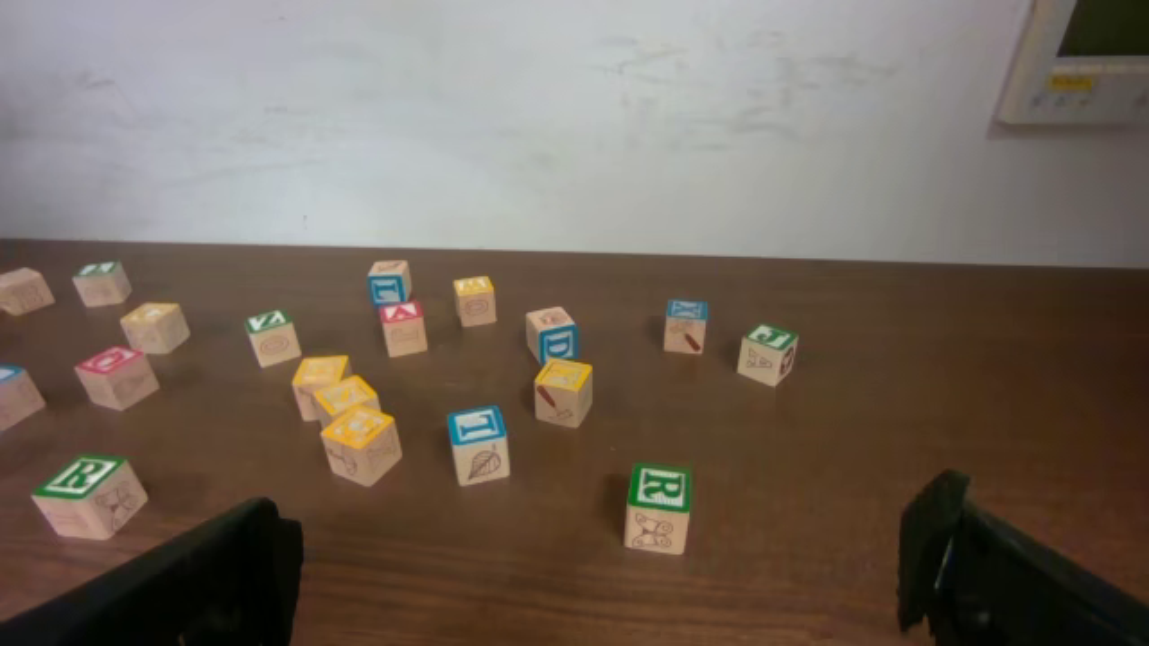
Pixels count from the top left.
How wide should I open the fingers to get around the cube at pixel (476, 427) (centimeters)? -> 2.9
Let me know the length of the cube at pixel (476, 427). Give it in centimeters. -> 4.2
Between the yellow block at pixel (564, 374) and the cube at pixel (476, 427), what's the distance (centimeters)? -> 7.4
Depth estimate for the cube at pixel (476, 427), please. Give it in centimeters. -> 33.4
